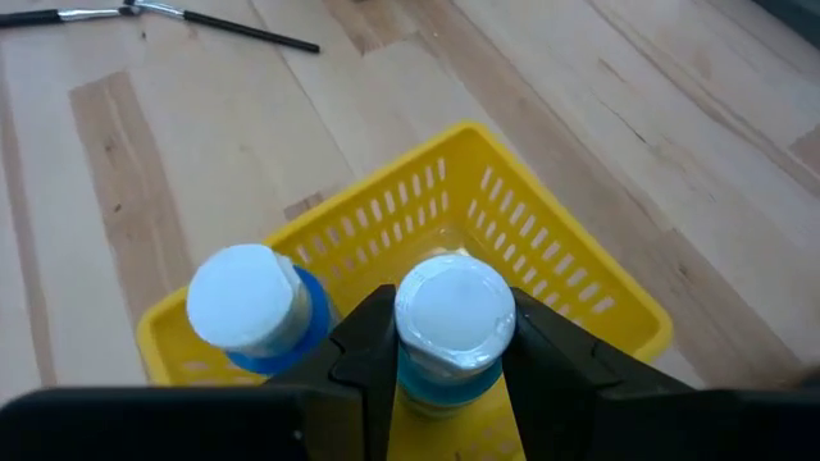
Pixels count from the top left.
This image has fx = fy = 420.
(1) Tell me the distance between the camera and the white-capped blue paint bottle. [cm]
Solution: about 8.6 centimetres
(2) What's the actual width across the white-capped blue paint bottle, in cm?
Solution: about 2.4 centimetres
